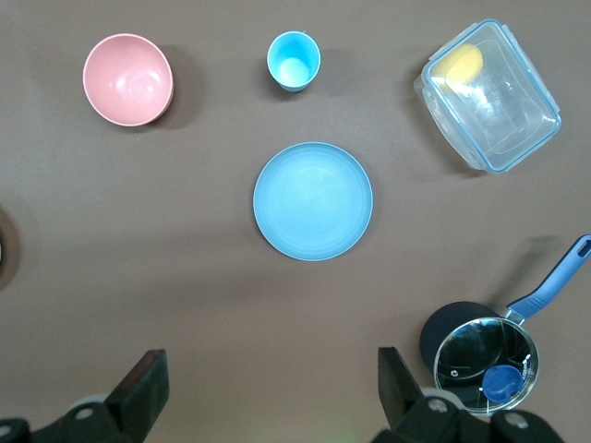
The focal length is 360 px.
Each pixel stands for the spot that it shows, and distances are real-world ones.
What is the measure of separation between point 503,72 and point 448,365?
0.475 metres

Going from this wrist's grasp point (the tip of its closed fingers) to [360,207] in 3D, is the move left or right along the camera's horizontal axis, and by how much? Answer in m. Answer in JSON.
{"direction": "right", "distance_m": 0.118}

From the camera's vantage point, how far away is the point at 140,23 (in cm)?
57.1

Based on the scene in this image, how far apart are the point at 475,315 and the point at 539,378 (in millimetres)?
223

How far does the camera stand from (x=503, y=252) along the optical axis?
62.8 centimetres

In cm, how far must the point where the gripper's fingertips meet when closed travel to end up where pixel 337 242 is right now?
45.9

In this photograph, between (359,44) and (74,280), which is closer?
(359,44)

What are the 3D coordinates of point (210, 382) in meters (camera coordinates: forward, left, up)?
(0.658, 0.162, -0.296)

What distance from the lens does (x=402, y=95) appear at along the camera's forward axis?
1.936 ft

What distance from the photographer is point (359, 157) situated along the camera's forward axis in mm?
605

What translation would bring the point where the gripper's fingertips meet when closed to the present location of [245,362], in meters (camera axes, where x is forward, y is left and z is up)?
(0.489, 0.086, -0.196)

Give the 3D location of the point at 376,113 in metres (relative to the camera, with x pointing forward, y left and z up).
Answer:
(0.595, -0.131, 0.182)

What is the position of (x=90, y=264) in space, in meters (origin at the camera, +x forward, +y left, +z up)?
(0.625, 0.364, -0.073)

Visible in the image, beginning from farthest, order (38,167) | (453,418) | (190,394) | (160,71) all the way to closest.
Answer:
1. (190,394)
2. (38,167)
3. (160,71)
4. (453,418)

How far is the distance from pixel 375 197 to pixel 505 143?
21.9 centimetres

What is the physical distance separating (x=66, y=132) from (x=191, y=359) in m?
0.450

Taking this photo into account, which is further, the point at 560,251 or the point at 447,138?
the point at 560,251

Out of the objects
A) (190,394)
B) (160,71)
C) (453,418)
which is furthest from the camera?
(190,394)

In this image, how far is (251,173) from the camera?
0.607m

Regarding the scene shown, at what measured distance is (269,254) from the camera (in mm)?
626

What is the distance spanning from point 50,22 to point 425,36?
1.986 feet

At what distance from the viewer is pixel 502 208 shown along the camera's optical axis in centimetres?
61.7

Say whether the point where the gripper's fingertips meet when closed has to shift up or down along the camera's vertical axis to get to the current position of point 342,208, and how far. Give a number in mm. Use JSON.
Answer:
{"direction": "up", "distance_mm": 85}

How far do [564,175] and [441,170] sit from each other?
213 mm

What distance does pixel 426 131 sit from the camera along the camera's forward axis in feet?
1.965

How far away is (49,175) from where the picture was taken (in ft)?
1.978

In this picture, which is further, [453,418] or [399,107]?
[399,107]
